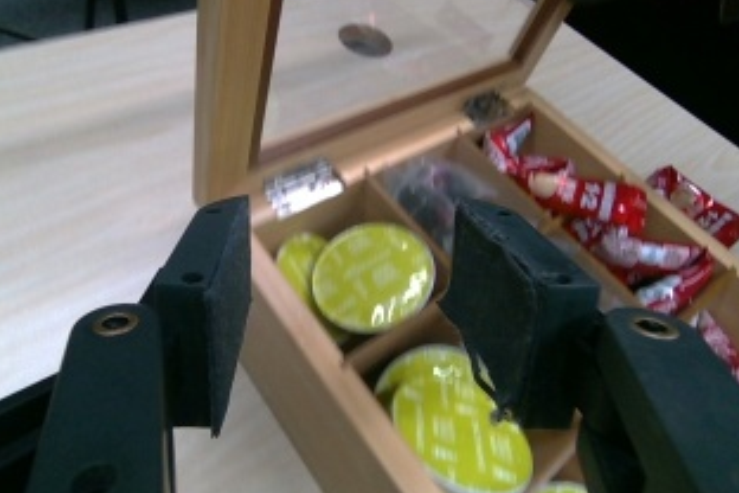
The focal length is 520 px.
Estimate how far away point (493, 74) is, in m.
0.29
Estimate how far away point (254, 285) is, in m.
0.20
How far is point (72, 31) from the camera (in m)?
1.32
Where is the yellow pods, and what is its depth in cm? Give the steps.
Location: (373, 278)
Edges: (311, 277), (434, 277)
Apparent size = 434 - 311 = 123 px
Actual size ≈ 5.4 cm
Distance from the camera = focal length · actual size / apparent size = 520 · 5.4 / 123 = 22.8 cm
